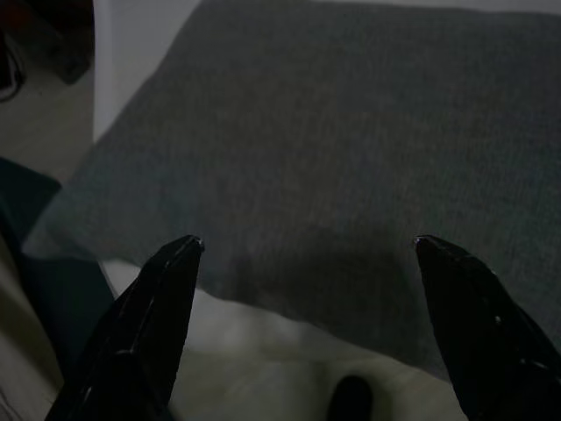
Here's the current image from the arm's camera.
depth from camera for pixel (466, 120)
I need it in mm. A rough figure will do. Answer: 189mm
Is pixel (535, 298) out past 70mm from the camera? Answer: Yes
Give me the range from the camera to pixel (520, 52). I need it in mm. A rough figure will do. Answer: 207mm
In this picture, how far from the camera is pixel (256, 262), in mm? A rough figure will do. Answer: 183mm
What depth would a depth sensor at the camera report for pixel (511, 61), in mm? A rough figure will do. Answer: 204mm
